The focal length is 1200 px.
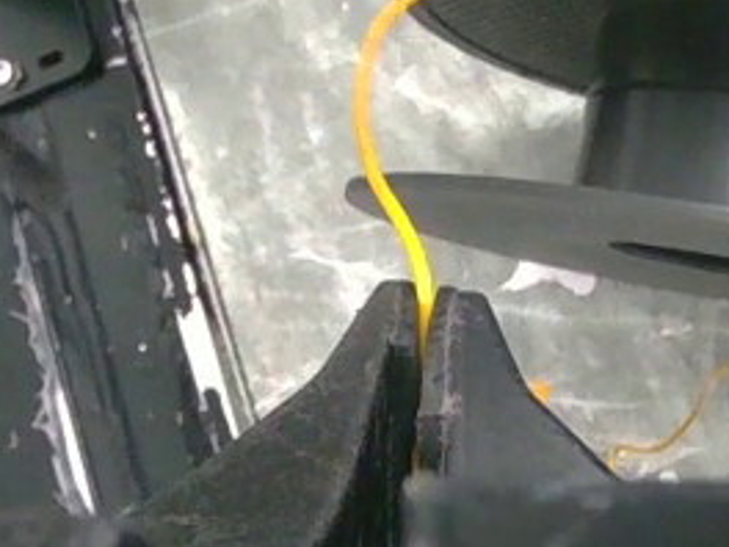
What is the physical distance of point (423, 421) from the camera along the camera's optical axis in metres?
0.102

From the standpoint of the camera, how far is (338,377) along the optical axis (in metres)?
0.112

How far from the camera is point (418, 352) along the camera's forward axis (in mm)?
123

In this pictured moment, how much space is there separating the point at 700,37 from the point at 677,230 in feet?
0.211

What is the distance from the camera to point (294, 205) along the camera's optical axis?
0.460 metres

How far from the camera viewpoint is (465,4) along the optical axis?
1.081 ft

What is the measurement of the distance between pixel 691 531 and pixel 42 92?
0.479 m

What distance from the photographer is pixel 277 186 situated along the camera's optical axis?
1.519 ft

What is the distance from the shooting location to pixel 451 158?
445 millimetres

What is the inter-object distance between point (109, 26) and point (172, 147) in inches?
2.24

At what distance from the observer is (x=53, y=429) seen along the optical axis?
470 millimetres

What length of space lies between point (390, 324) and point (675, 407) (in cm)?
30.7

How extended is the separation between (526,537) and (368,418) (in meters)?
0.068

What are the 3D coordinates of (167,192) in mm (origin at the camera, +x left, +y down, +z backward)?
(76, -33, -475)

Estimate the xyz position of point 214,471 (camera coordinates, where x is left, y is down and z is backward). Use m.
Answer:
(0.010, 0.014, -0.088)

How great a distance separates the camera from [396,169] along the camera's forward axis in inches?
17.76

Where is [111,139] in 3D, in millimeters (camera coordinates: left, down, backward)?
(99, -54, -482)
